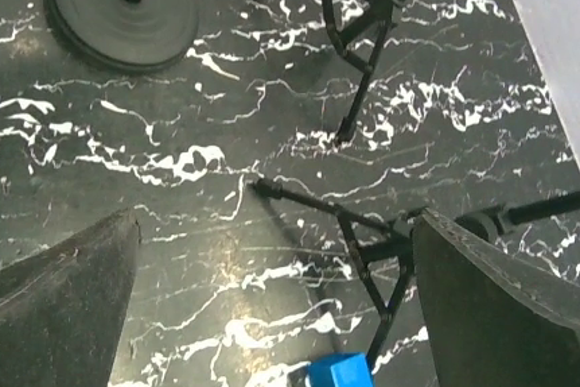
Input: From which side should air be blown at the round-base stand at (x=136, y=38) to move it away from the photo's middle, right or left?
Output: Right.
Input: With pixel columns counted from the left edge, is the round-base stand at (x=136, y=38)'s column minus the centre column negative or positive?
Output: Negative.
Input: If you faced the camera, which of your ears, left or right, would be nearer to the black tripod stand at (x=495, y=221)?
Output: Left.
